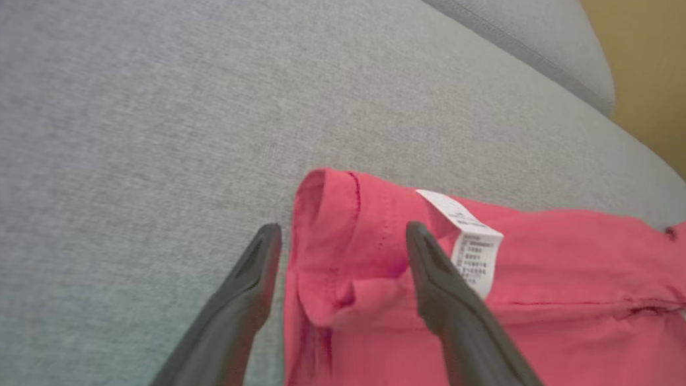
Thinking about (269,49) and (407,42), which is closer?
(269,49)

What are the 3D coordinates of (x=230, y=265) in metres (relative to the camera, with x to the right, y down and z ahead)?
(-0.044, 0.028, 0.125)

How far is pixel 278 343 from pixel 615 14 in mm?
1001

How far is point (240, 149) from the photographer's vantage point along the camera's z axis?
0.146 metres

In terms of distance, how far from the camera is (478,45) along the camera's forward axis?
0.318 meters

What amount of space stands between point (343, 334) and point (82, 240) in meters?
0.099

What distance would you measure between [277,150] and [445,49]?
19.4 centimetres

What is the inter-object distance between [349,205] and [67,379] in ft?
0.350

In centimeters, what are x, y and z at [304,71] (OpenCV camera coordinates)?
(-2.1, -6.8, 18.3)

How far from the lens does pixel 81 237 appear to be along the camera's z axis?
10.8 cm

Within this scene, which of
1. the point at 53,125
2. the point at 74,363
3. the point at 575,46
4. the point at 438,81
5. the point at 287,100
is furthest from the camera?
the point at 575,46

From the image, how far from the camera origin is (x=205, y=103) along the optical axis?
148mm

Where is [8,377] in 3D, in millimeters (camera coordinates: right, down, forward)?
(-99, 54, 87)

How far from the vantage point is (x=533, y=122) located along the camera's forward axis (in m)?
0.277

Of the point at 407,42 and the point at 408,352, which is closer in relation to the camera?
the point at 408,352

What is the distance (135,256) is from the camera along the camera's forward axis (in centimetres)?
11.3

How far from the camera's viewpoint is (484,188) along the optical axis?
0.205m

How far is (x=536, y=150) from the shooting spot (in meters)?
0.256

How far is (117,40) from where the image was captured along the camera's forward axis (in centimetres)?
14.3

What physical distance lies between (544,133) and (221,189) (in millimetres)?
269

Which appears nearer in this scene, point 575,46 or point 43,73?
point 43,73

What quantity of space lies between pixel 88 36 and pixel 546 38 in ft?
1.992

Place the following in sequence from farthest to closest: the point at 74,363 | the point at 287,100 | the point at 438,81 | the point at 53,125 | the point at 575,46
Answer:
the point at 575,46 → the point at 438,81 → the point at 287,100 → the point at 53,125 → the point at 74,363
